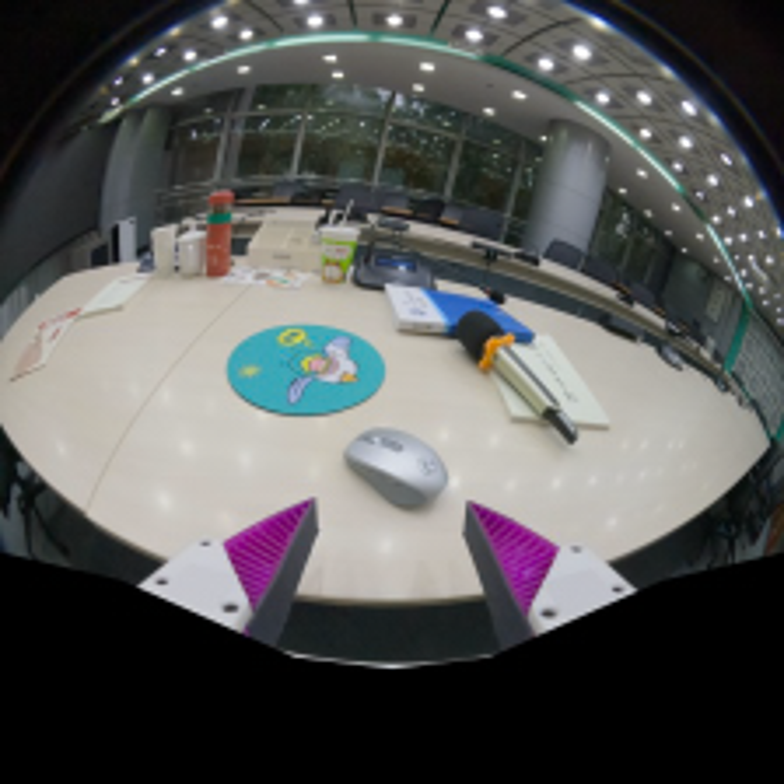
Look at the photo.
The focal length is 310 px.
Prompt: Where in the image do you see a pale table, and how far from the camera (in millimetres)?
Response: (141, 421), 261 millimeters

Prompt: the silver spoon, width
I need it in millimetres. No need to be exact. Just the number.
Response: silver spoon not found

Prompt: Find the round teal mouse mat. Give the pixel, then the depth in millimetres.
Response: (309, 365), 401 millimeters

